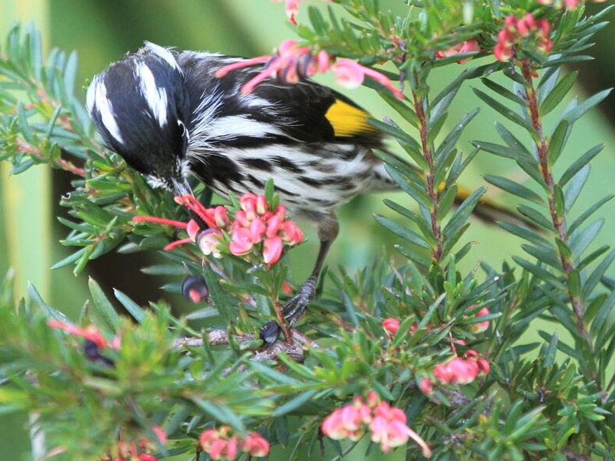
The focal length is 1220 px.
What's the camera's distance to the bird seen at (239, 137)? 348 mm from the camera.
